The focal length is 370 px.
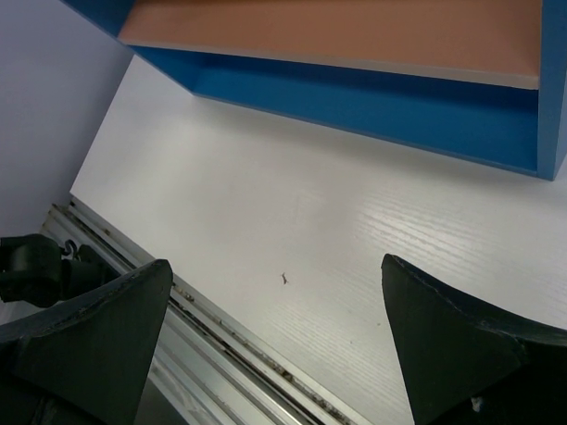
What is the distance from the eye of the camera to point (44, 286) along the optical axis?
48.4 centimetres

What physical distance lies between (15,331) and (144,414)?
459mm

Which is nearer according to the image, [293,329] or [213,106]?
[293,329]

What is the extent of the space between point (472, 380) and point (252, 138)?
0.44 m

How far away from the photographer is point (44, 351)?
0.07 m

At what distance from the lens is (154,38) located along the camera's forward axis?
420 millimetres

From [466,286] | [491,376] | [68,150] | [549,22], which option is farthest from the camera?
[68,150]

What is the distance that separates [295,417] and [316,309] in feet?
0.34

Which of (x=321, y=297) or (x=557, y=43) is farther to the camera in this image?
(x=321, y=297)

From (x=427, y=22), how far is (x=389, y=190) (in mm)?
167

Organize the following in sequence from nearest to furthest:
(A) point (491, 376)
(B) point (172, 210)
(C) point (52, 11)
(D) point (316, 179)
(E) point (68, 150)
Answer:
1. (A) point (491, 376)
2. (D) point (316, 179)
3. (B) point (172, 210)
4. (C) point (52, 11)
5. (E) point (68, 150)

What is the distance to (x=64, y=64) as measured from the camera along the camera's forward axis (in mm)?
703

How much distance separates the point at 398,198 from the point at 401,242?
4.3 centimetres

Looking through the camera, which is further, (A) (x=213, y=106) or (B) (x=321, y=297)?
(A) (x=213, y=106)

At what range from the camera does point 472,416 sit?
0.249 ft

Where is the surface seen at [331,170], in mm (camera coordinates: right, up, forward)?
(53, 46, 404)

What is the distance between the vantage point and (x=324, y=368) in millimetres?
345

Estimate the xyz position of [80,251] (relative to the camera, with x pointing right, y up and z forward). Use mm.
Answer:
(-356, -68, 640)

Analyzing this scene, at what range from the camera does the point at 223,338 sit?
16.78 inches

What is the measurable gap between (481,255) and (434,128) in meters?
0.12

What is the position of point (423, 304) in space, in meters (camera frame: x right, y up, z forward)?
(0.040, -0.026, 0.102)

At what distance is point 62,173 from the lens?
2.499 ft

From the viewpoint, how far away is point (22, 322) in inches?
3.33
